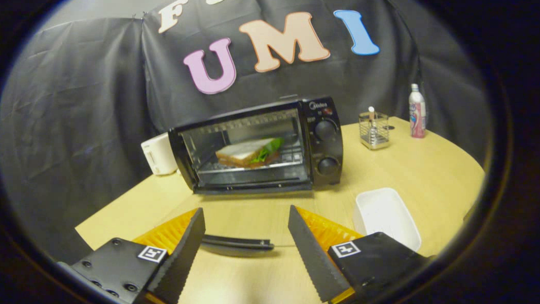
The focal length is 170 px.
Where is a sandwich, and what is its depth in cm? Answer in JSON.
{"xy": [248, 152], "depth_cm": 33.4}
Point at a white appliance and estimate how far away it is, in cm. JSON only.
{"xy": [160, 155], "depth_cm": 58.7}
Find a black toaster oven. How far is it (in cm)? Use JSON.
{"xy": [320, 146], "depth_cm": 26.5}
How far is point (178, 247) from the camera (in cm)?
7.7
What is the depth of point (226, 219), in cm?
29.7
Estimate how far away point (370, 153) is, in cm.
37.4
